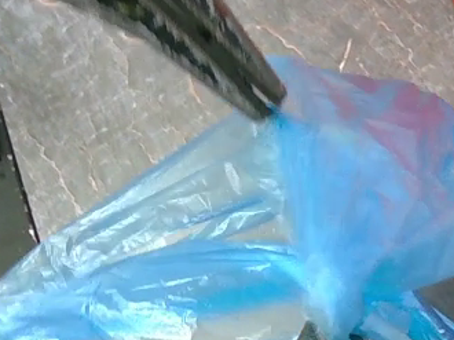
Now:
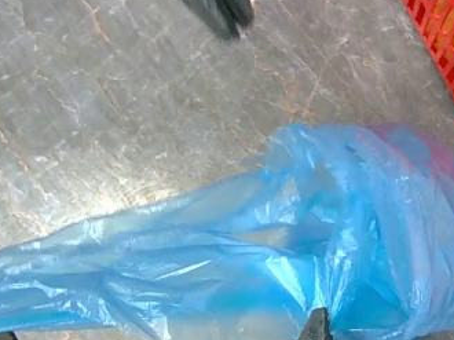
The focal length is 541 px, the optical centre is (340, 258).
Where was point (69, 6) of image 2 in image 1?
[169, 68]
